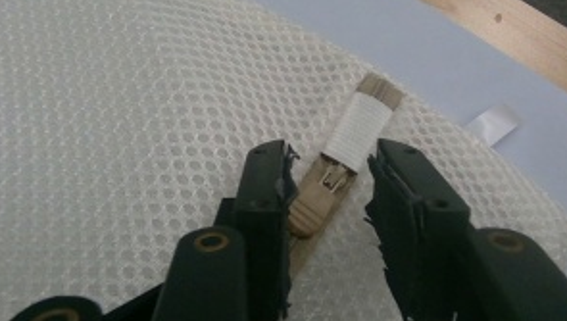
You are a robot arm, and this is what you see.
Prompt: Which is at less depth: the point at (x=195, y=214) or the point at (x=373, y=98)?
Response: the point at (x=195, y=214)

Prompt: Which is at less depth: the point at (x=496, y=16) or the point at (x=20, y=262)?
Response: the point at (x=20, y=262)

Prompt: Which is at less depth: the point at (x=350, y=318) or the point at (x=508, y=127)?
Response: the point at (x=350, y=318)

